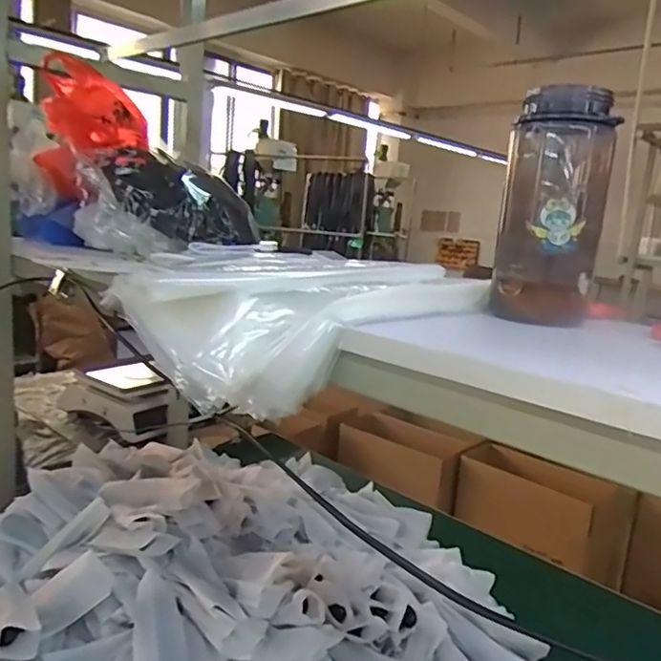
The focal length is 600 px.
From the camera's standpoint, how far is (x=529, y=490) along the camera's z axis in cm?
218.9

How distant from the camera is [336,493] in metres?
1.12

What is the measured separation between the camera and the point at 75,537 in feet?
2.52

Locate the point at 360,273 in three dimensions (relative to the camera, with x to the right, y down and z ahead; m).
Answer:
(0.030, -0.057, 0.600)

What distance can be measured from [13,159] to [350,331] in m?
0.67

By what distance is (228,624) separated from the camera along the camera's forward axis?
0.61 meters

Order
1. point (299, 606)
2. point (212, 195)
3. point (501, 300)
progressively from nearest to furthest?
point (501, 300)
point (299, 606)
point (212, 195)

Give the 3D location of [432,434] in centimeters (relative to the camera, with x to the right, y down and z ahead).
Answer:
(43.0, 43.8, 252.5)

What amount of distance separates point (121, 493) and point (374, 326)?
1.769 feet

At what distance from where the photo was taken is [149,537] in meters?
0.71

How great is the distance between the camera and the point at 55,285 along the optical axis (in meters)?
0.77

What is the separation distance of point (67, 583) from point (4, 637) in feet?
0.25

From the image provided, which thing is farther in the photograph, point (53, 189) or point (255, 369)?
point (53, 189)

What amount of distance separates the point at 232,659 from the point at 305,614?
88 mm

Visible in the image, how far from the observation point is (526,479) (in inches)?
86.44

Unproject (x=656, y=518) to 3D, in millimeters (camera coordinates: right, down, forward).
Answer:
(1187, 683, 2176)

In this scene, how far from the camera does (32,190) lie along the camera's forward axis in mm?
831

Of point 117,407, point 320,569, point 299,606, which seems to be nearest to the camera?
point 299,606

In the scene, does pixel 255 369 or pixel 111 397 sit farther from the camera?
pixel 111 397

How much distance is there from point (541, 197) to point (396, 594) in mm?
532

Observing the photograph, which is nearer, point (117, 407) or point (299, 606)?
point (299, 606)

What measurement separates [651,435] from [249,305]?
0.994ft

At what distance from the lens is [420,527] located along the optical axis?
1.05 metres
